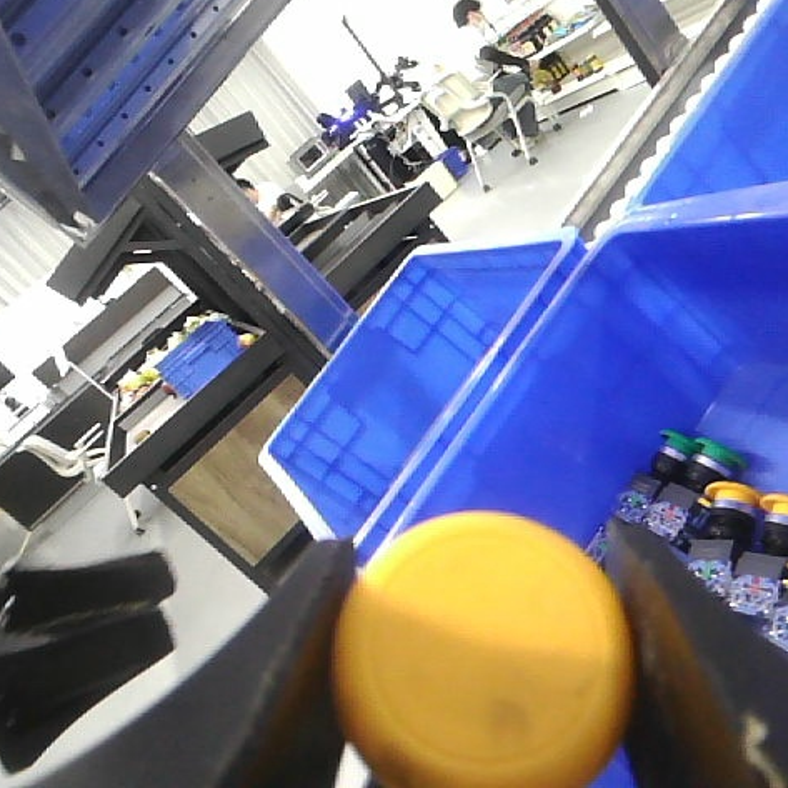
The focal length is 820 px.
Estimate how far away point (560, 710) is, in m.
0.097
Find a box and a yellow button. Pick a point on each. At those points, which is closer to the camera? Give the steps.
Box: pixel (384, 408), depth ≈ 99.1 cm
Yellow button: pixel (483, 662), depth ≈ 10.0 cm
Depths: 10.0 < 99.1
Closer to the camera: yellow button
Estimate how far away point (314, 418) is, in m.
0.965
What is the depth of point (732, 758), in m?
0.080
